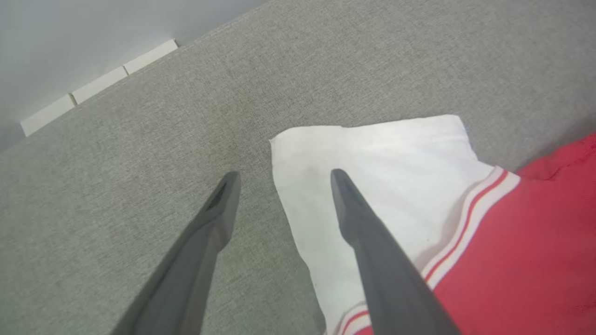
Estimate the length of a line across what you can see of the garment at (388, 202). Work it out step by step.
True size ≈ 14.0 cm
Endpoints: (293, 237), (490, 166)
Size in pixels = √((490 - 293)² + (237 - 166)²) = 209 px
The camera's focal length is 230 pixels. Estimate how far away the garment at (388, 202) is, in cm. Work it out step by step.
Depth = focal length × true size / size in pixels = 230 × 14.0 / 209 = 15.4 cm
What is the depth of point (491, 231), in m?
0.14
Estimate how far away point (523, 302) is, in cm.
14.3
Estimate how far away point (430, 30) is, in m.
0.17
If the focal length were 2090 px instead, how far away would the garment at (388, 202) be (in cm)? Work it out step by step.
Depth = focal length × true size / size in pixels = 2090 × 14.0 / 209 = 140.0 cm
